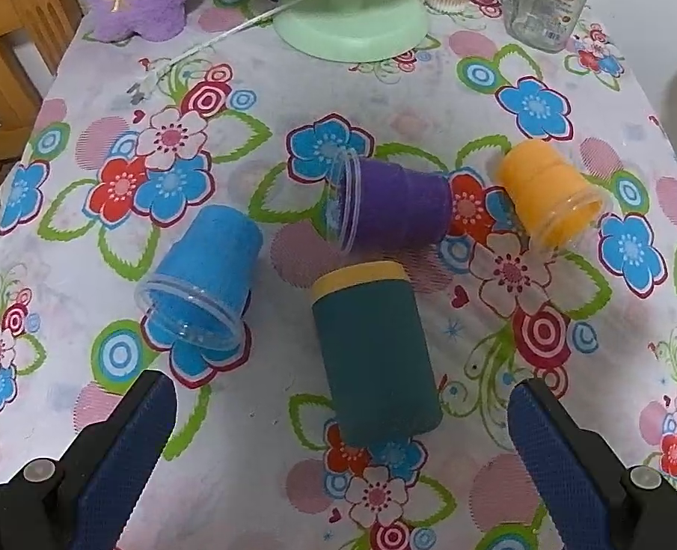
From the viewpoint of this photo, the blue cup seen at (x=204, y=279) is 27.4 cm away.
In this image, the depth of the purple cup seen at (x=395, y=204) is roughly 30.4 cm.
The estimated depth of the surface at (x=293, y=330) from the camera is 33.0 cm.
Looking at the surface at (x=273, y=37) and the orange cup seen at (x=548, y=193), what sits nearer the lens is the orange cup seen at (x=548, y=193).
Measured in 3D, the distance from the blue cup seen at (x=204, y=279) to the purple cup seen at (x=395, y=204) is 13.4 cm.
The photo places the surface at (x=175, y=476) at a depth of 28.6 cm.
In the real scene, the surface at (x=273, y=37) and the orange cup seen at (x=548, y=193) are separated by 33.5 cm, point to point.
